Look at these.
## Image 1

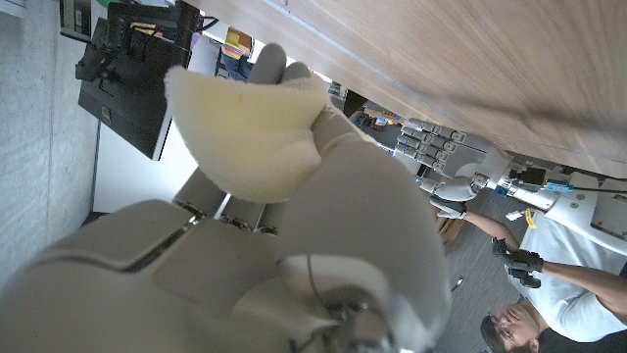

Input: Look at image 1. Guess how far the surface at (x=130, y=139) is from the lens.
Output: 80.6 cm or so.
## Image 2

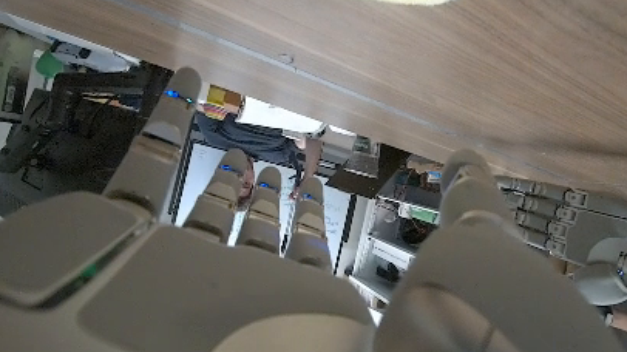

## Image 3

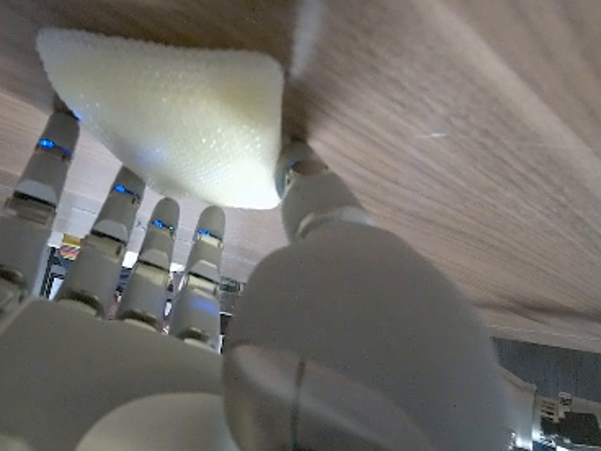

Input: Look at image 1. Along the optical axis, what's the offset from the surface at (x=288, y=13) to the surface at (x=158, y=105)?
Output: Roughly 40.5 cm farther from the camera.
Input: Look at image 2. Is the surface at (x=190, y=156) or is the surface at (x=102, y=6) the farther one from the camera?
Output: It would be the surface at (x=190, y=156).
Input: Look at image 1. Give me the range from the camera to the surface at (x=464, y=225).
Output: 177.6 cm or so.
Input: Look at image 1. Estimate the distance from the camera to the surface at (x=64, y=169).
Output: That's 138.4 cm.
